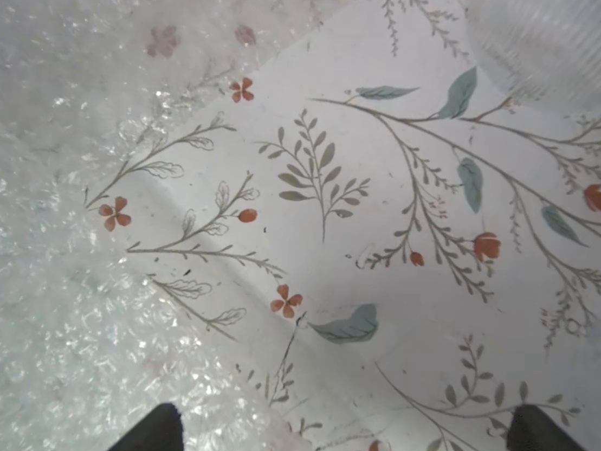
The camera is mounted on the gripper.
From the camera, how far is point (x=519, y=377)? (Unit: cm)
Close to 13.8 cm.
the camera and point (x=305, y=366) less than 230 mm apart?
Yes
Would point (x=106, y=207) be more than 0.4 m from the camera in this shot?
No
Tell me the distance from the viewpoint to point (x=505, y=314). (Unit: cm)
14.3 cm, roughly.
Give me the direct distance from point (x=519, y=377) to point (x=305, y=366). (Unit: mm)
88 mm
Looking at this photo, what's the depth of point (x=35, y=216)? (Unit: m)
Point (x=35, y=216) sits about 0.177 m away.
